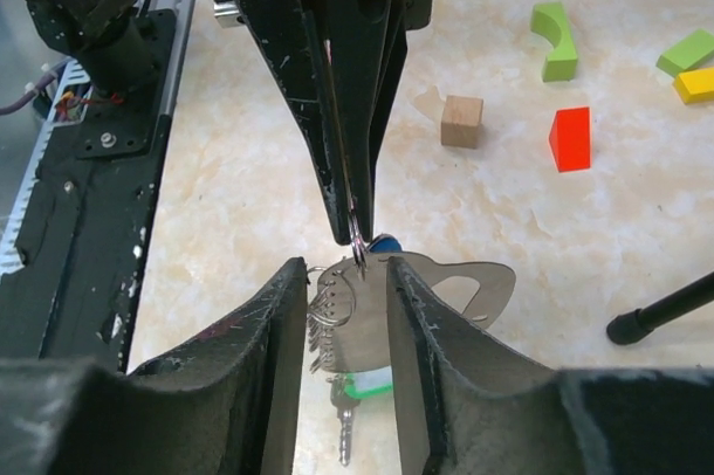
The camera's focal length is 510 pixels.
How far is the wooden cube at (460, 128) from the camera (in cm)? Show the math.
Physical size ≈ 4.1 cm
Edges: (458, 147), (464, 97)
Apparent size = √((464 − 458)² + (147 − 97)²) = 50 px
Distance = focal length × physical size / apparent size = 510 × 4.1 / 50 = 41.8 cm
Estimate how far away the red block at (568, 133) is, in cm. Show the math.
Physical size ≈ 4.8 cm
Edges: (568, 109), (570, 170)
Apparent size = √((570 − 568)² + (170 − 109)²) = 61 px
Distance = focal length × physical size / apparent size = 510 × 4.8 / 61 = 40.1 cm
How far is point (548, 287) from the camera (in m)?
0.35
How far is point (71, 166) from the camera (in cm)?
46.0
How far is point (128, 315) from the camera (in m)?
0.38
